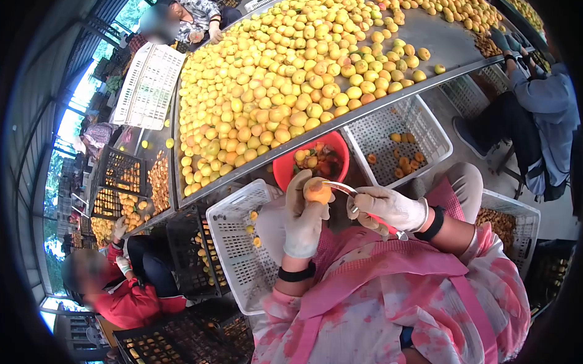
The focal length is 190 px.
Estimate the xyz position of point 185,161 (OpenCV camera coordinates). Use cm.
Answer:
(-45.0, -8.1, 71.4)

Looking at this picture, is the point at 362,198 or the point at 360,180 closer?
the point at 362,198

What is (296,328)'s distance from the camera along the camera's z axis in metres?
0.233

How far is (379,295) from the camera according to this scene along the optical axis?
0.709 feet

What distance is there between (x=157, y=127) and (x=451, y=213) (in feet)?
4.381

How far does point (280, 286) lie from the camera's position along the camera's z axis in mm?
317

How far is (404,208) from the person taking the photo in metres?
0.245

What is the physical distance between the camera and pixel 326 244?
48.9cm

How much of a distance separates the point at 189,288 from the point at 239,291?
40.0 centimetres

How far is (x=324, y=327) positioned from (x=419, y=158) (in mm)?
820

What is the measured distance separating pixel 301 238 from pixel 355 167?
684 millimetres

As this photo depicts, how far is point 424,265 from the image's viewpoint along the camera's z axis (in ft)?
0.700

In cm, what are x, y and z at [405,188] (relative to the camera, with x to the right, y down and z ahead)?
(50.0, 3.4, 73.0)

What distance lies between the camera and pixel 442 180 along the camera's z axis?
1.381 ft

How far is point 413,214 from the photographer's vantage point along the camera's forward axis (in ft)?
0.802

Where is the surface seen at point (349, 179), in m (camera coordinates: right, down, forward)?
(0.274, -0.011, 0.871)

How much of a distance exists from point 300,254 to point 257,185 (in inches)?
19.62

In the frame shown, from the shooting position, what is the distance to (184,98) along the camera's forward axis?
0.819 m

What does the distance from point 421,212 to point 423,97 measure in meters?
0.848
